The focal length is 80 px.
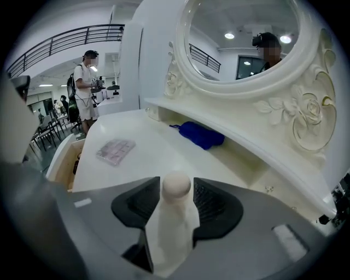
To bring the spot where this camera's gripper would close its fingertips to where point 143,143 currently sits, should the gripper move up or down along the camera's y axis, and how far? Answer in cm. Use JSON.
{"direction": "up", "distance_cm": 3.5}

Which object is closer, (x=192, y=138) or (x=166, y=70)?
(x=192, y=138)

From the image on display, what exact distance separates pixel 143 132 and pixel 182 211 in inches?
10.23

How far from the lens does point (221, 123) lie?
0.487 ft

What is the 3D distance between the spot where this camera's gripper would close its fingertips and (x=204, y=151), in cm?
13.7

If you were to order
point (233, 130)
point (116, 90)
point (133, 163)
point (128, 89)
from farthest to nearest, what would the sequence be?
point (116, 90) → point (128, 89) → point (133, 163) → point (233, 130)

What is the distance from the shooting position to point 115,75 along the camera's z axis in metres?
2.608

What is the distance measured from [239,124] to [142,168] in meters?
0.264

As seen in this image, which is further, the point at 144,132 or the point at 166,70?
the point at 166,70

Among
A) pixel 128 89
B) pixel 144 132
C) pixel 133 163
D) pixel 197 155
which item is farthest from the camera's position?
pixel 128 89

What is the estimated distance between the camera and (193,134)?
10.00 inches

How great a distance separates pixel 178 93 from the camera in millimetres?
369

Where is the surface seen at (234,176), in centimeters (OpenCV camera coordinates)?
(12.5, 8.4, 14.5)

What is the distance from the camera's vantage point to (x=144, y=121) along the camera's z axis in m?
0.367

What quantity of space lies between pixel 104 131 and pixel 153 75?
594mm

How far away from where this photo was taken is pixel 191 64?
276 millimetres

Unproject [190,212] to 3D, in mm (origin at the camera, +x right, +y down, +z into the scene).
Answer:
(20, 112, 96)

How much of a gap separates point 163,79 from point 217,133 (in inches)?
18.76

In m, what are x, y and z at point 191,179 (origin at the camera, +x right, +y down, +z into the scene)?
(0.029, 0.080, 0.146)

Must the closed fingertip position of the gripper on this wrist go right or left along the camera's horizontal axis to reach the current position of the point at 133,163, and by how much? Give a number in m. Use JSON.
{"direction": "left", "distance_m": 0.087}

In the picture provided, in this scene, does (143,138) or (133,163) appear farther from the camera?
(143,138)

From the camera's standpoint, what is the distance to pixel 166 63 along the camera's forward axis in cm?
38.8

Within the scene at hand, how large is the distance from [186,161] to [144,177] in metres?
0.097

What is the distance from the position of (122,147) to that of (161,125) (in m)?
0.180

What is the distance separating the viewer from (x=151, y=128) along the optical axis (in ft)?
1.021

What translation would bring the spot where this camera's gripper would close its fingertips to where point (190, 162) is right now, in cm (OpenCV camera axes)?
(3.8, 0.4, 7.2)

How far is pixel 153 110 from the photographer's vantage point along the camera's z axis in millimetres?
367
